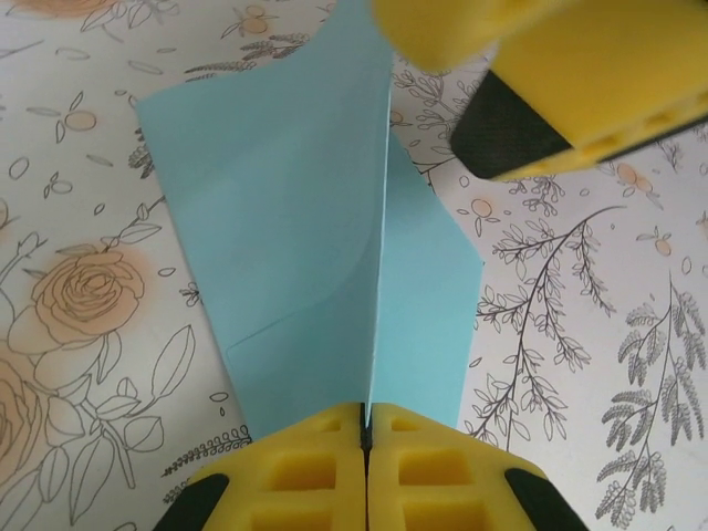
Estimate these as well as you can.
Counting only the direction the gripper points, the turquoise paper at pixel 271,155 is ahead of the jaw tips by 8.6 cm.
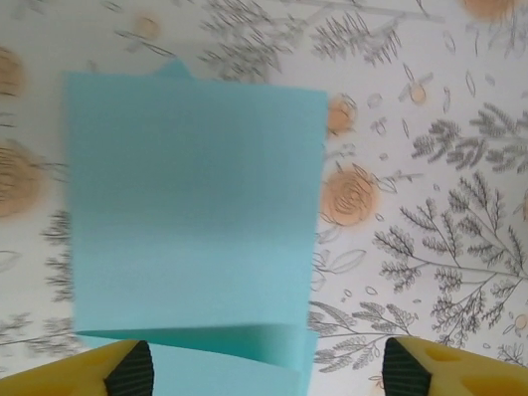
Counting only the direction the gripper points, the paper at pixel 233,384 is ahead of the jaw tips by 5.2 cm.
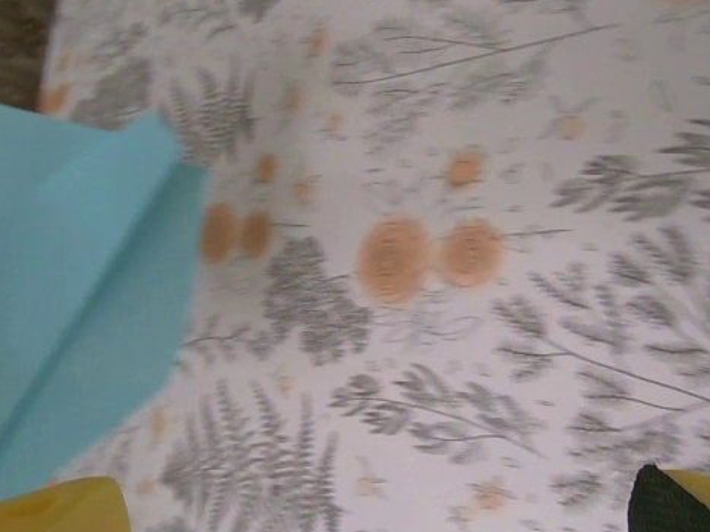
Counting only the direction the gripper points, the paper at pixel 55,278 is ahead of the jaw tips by 12.6 cm.
